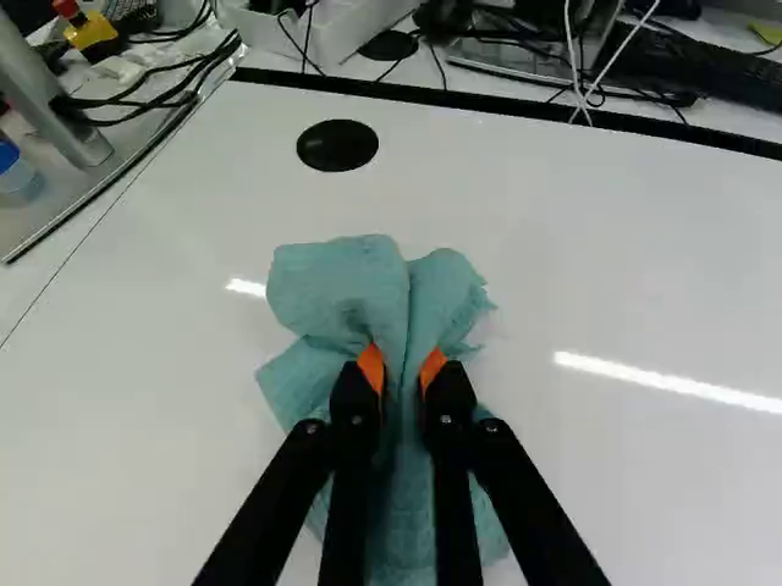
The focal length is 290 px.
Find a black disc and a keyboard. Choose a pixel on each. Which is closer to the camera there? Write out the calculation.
Black disc: pixel (335, 145), depth ~ 30.2 cm
Keyboard: pixel (661, 60), depth ~ 34.0 cm
Depths: 30.2 < 34.0
Closer to the camera: black disc
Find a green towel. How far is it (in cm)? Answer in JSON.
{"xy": [348, 293], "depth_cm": 14.9}
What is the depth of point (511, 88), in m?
0.36
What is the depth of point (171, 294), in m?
0.22
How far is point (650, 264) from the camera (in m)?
0.24
